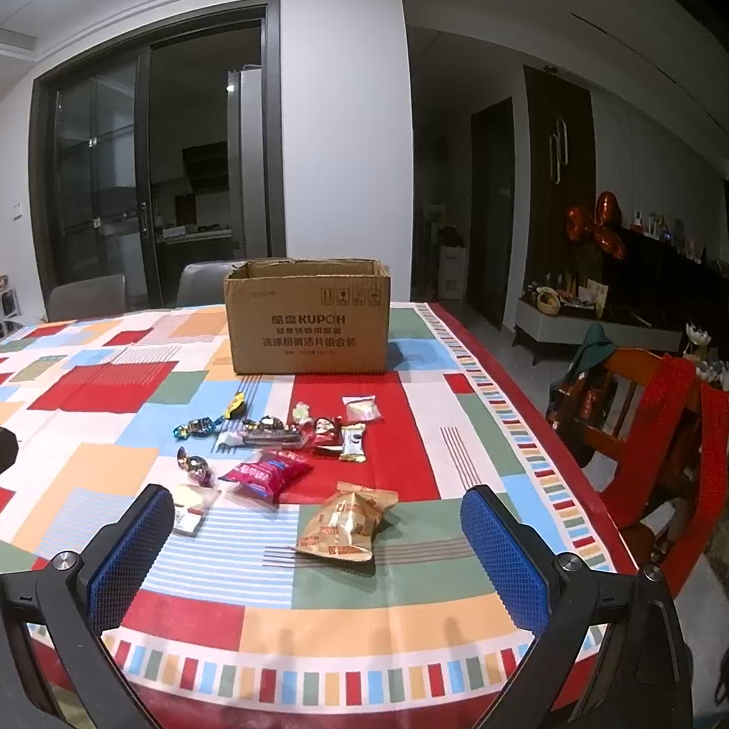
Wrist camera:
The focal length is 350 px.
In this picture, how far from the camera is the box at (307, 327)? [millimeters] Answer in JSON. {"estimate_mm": 487}
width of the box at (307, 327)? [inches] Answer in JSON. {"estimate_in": 9.0}
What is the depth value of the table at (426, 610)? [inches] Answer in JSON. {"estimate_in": 8.0}
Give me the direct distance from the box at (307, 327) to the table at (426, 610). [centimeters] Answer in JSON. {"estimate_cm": 38.4}
